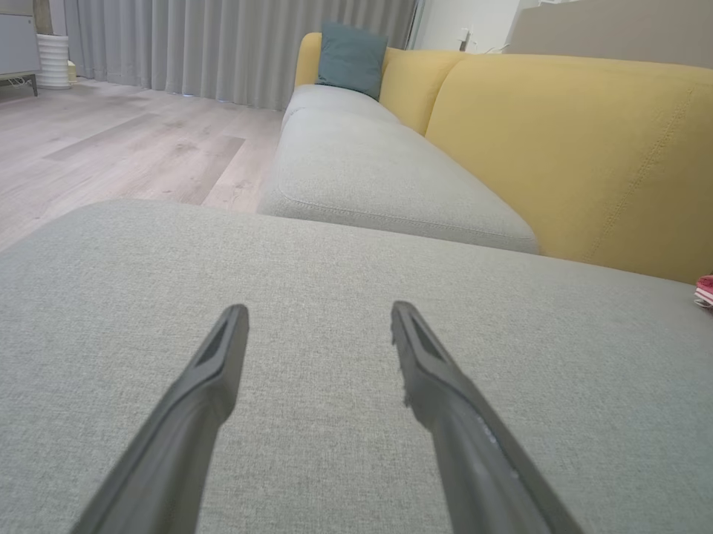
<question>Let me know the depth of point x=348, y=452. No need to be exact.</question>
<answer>around 8 inches</answer>
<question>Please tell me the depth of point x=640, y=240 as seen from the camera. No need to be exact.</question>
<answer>around 28 inches</answer>
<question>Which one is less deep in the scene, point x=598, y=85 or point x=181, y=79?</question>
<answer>point x=598, y=85</answer>
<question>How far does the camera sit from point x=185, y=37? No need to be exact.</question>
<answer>around 124 inches</answer>
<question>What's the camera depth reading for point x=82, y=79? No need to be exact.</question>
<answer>around 122 inches</answer>
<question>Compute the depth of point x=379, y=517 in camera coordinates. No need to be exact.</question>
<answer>around 7 inches</answer>
